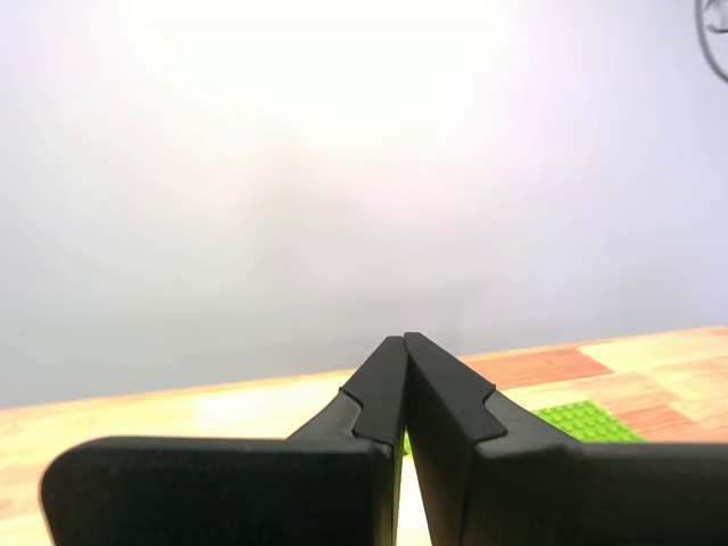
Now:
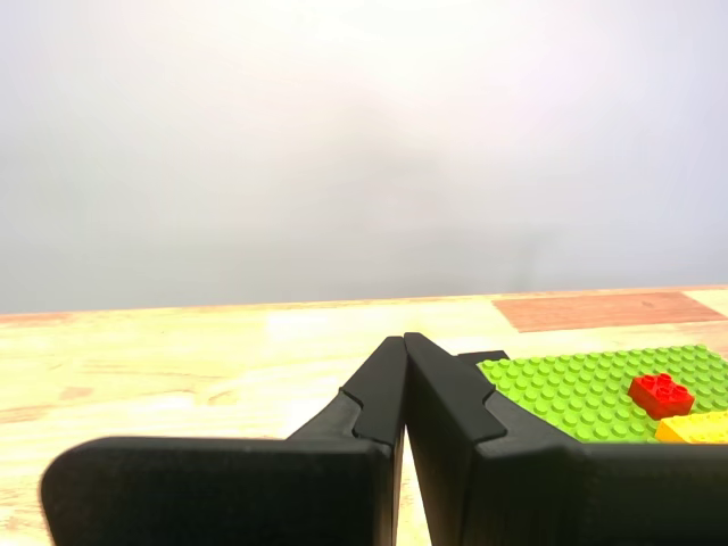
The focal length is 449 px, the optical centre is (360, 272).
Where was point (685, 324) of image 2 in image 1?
[578, 380]
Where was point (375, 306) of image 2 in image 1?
[304, 383]
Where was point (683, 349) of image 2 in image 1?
[574, 406]
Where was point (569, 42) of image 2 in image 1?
[474, 122]
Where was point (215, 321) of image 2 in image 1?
[145, 410]
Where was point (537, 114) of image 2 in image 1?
[451, 183]
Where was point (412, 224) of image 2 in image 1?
[342, 286]
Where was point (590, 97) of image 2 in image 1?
[496, 168]
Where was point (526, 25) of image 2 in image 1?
[435, 108]
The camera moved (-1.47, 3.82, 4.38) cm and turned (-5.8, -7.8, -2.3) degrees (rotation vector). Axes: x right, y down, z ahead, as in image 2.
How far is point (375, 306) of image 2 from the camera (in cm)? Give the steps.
Match in image 1: (304, 383)
Lens distortion: small
Without the rotation = (304, 383) rotated by (5.8, 7.8, 2.3) degrees = (363, 334)
Parallax in y = 334 - 306 = 28 px
Pixels from centre = 334 - 272 = 62 px
Depth = (focal length * move down - pixels from centre * move ahead) / parallax = (449 * 3.82 - 62 * 4.38) / 28 = (1715.18 - 271.56) / 28 = 1443.62 / 28 = 51.6 cm
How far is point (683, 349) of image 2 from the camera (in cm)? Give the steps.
Match in image 1: (574, 406)
Lens distortion: small
Without the rotation = (574, 406) rotated by (5.8, 7.8, 2.3) degrees = (642, 376)
Parallax in x = 642 - 683 = -41 px
Pixels from centre = 642 - 360 = 282 px
Depth = (focal length * move right - pixels from centre * move ahead) / parallax = (449 * (-1.47) - 282 * 4.38) / (-41) = (-660.03 - 1235.16) / (-41) = -1895.19 / (-41) = 46.2 cm
